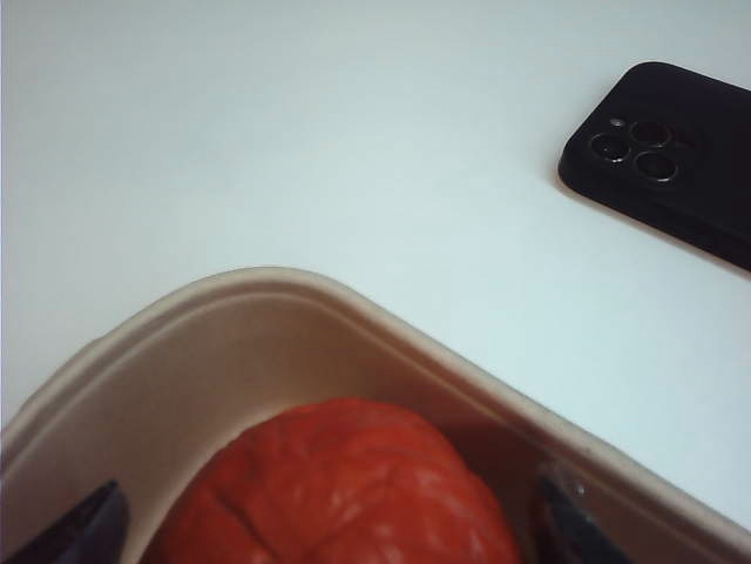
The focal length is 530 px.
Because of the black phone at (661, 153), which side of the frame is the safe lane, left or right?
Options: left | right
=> left
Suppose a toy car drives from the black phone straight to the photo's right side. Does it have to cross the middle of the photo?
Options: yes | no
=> no
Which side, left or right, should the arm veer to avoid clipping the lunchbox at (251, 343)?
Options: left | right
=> right
